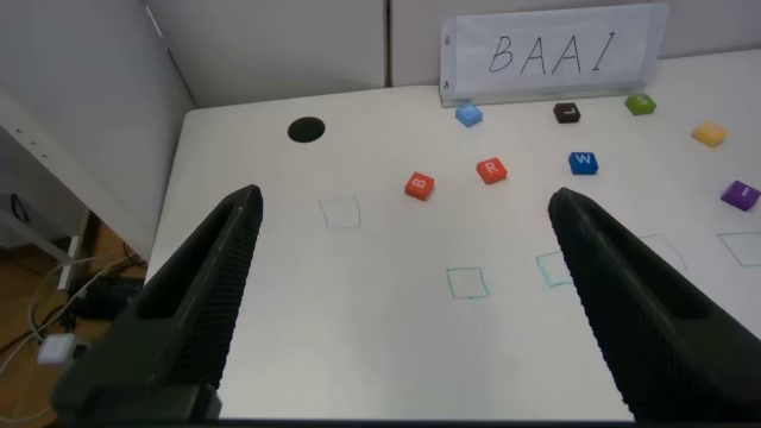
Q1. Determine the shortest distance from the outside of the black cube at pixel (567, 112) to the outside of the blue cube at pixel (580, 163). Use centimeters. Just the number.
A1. 7.7

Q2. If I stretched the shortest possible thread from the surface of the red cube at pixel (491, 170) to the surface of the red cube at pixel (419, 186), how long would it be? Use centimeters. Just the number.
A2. 6.6

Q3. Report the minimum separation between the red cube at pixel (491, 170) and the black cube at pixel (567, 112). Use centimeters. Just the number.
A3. 14.3

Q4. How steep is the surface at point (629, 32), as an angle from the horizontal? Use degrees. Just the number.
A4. 61

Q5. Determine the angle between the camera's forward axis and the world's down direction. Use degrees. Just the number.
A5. 35

